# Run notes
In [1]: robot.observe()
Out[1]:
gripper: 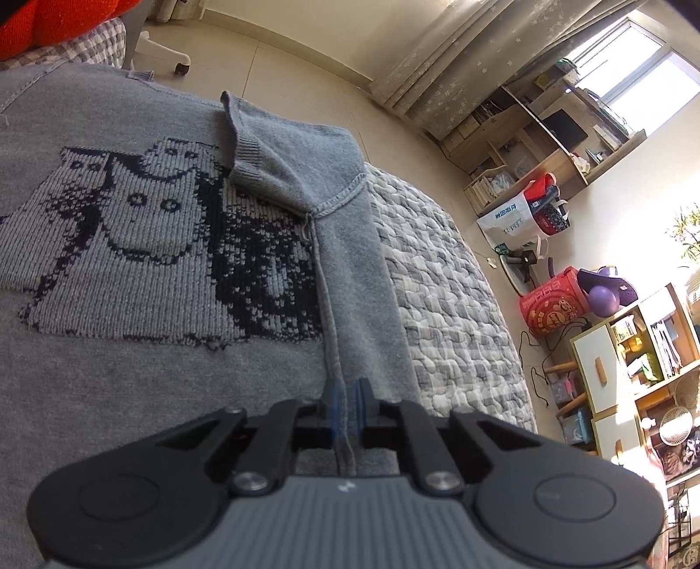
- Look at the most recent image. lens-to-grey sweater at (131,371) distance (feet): 0.4
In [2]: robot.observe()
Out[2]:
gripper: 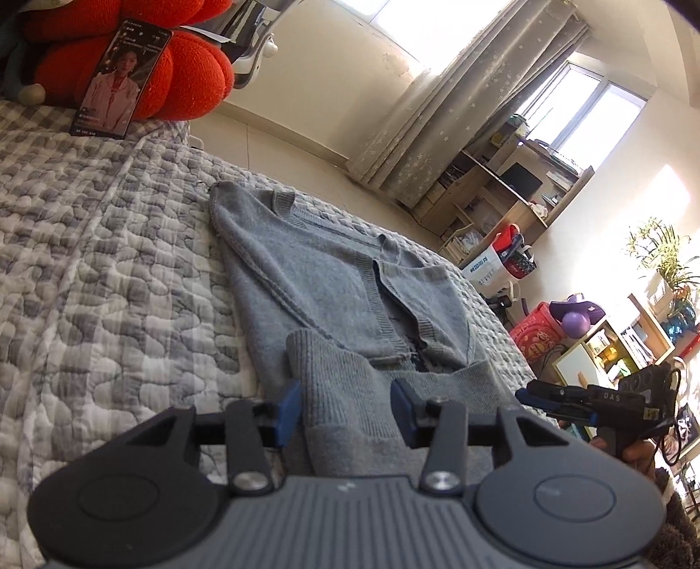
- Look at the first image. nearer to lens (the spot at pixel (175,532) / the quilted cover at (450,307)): spot at pixel (175,532)
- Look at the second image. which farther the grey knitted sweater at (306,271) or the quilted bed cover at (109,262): grey knitted sweater
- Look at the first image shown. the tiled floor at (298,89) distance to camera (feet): 4.3
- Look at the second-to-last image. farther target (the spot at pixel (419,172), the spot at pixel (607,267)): spot at pixel (419,172)
